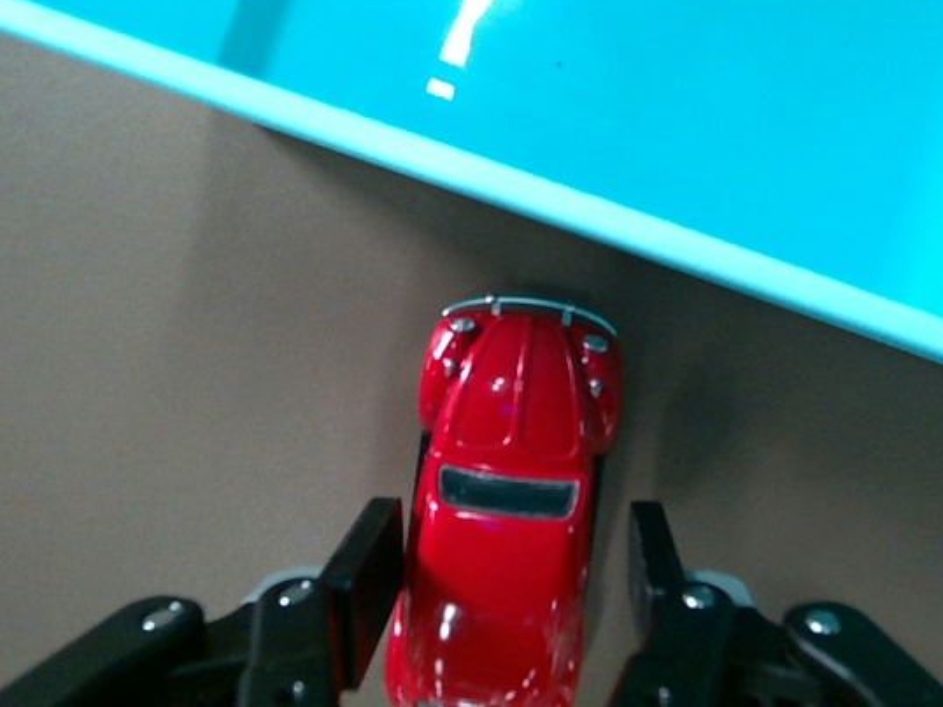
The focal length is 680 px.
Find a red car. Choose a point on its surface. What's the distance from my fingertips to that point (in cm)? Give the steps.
Where the fingertips would meet: pixel (520, 535), depth ≈ 16.4 cm
Red car: pixel (519, 378), depth ≈ 14.4 cm
Ahead = object depth - fingertip depth = 14.4 - 16.4 = -2.0 cm
Right of the fingertips ≈ 0.1 cm
Down from the fingertips ≈ -4.1 cm
Total distance = √(ahead² + right² + down²) = √((-2.0)² + 0.1² + (-4.1)²) = 4.6 cm
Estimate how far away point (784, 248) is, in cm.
18.4
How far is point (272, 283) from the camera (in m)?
0.19
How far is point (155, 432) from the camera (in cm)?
19.0
